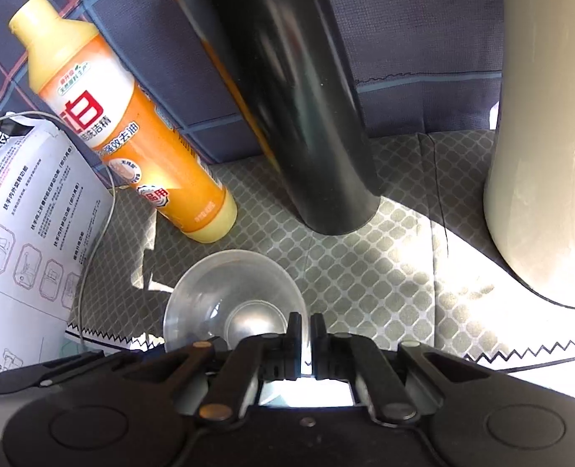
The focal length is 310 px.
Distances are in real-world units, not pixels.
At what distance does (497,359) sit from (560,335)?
0.05m

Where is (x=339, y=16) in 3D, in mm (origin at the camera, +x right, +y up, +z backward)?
(32, 146, -171)

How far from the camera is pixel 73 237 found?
0.32 metres

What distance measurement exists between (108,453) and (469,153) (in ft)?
0.91

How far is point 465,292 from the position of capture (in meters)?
0.17

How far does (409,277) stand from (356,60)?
0.16m

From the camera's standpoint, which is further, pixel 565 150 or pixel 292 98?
pixel 292 98

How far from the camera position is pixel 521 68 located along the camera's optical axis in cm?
9.1

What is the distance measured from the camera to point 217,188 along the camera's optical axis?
0.25 m

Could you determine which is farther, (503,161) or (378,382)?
(503,161)

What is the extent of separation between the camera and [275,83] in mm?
136

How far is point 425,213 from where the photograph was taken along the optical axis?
8.15 inches

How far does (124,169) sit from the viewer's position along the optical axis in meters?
0.19

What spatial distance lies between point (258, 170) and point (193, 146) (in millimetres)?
75

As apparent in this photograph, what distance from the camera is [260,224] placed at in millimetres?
258

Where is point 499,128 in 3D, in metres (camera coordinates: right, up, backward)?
(0.118, 0.061, -0.139)

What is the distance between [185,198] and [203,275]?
8.0 cm

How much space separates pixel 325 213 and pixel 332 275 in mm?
42

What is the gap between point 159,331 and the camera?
237 mm

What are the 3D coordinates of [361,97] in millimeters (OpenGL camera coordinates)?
(59, 111, -233)

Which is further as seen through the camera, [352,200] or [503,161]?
[352,200]

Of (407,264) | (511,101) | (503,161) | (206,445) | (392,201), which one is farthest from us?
(392,201)

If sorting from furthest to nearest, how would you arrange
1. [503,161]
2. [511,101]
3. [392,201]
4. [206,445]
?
[392,201] > [503,161] > [511,101] > [206,445]
